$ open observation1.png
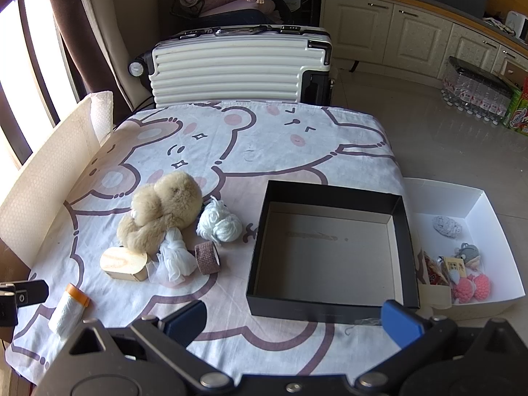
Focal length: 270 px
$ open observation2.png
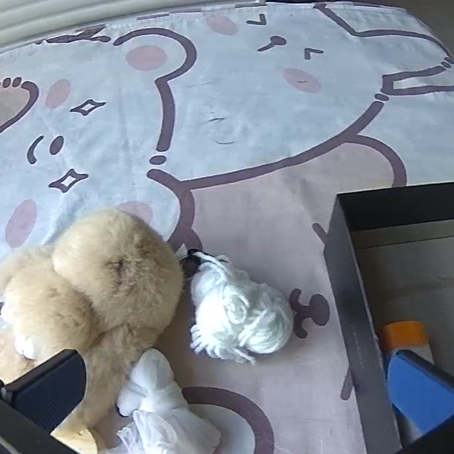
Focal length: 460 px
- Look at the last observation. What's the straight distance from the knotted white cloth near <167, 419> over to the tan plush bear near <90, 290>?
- 0.085 meters
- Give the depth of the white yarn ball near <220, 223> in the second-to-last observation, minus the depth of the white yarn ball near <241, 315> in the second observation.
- 0.097 meters
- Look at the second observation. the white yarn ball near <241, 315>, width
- 0.059 meters
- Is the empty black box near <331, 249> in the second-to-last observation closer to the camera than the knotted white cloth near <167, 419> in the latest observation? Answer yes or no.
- No
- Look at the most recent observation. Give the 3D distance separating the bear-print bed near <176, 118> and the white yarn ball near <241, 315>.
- 0.234 meters
